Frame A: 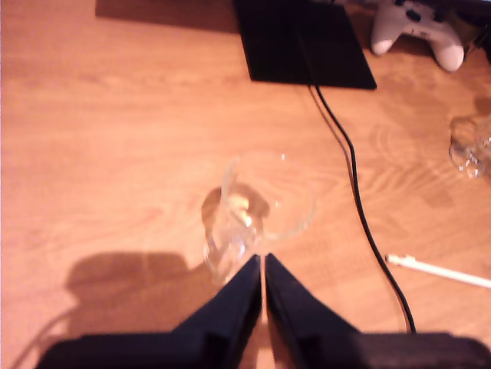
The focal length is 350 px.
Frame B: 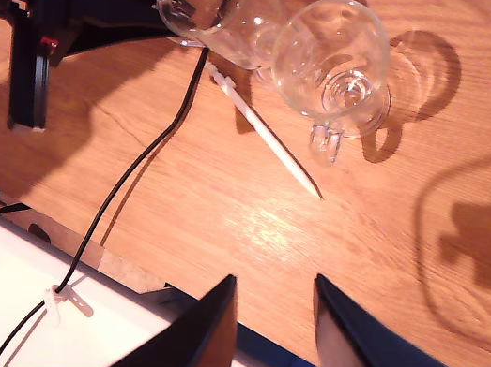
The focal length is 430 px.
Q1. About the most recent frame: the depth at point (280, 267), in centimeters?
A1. 34.6cm

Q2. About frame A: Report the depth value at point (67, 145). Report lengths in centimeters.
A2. 32.8cm

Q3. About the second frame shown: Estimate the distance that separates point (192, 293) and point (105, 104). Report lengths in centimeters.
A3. 19.4cm

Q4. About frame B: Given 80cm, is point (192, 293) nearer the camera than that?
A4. yep

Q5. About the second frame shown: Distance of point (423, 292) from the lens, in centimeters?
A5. 30.7cm

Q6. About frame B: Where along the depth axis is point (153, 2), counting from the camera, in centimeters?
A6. 26.3cm

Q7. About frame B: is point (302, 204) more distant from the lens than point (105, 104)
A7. nope

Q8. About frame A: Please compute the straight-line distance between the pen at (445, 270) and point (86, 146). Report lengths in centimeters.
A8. 38.1cm

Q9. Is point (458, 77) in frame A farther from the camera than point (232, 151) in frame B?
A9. yep

